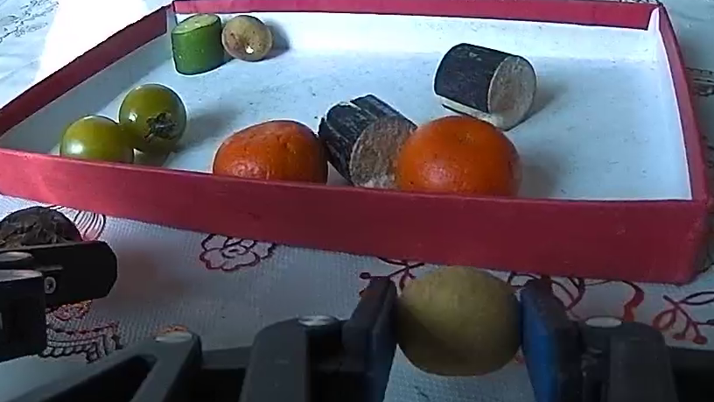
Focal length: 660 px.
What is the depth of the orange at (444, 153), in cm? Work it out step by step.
Physical span: about 4.1 cm
Opposite edges: (398, 152), (518, 157)
Span in pixels = sqrt((518 - 398)^2 + (157 - 152)^2) = 120 px
Distance from the camera = focal length * physical span / span in pixels = 660 * 4.1 / 120 = 22.5 cm
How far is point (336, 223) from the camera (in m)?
0.215
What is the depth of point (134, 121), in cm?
27.5
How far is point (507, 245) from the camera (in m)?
0.206
